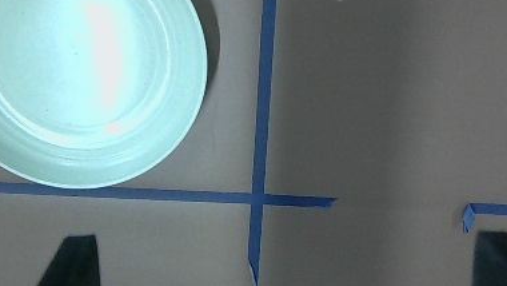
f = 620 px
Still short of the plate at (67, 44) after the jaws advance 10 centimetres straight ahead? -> Yes.
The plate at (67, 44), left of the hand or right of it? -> Left.
